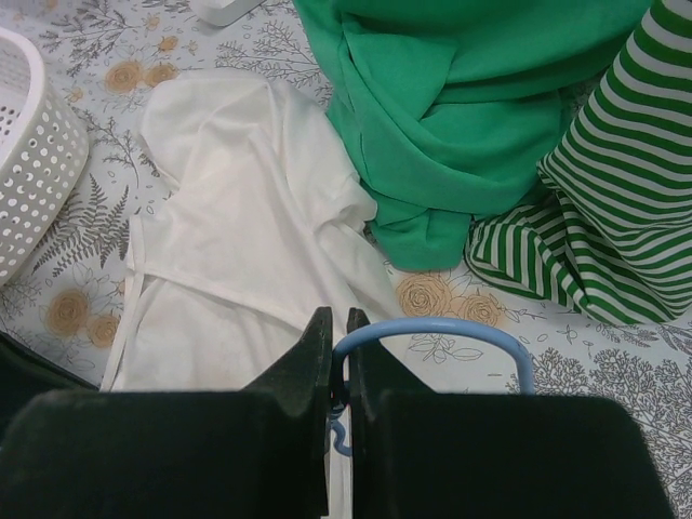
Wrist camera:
the point at x=61, y=274 distance to camera ... 362 millimetres
sensor-to-point at x=253, y=464 distance ... 35 millimetres
camera-to-point at x=467, y=318 distance ... 301 millimetres
depth reading for the point at x=226, y=261 ... 342 millimetres
estimated depth of the point at x=37, y=378 ... 254 millimetres
lens-to-point at x=634, y=56 distance ... 137 millimetres
measured depth of the point at x=225, y=354 ... 319 millimetres
distance between the point at x=253, y=464 and the point at x=61, y=274 ... 405 millimetres
